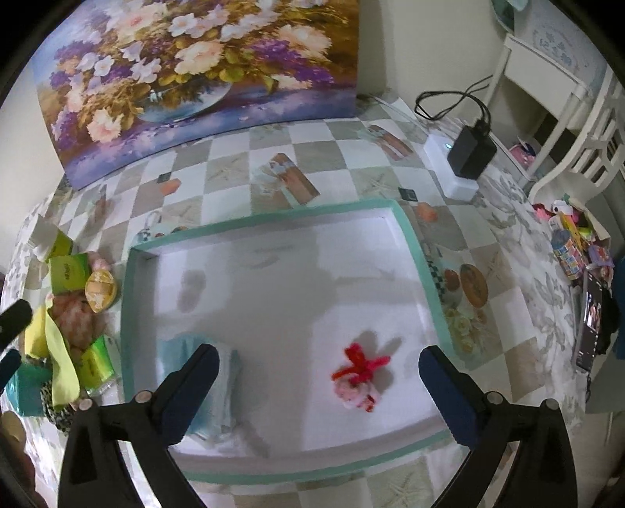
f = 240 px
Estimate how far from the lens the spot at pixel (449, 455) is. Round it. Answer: It's 16 cm away.
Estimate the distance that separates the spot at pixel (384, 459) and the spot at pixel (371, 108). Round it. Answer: About 51 cm, straight-line.
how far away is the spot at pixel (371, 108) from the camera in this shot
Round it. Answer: Roughly 36 cm.
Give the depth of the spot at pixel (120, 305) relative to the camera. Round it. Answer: About 21 cm from the camera.
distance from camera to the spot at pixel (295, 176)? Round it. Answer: Maybe 28 cm.
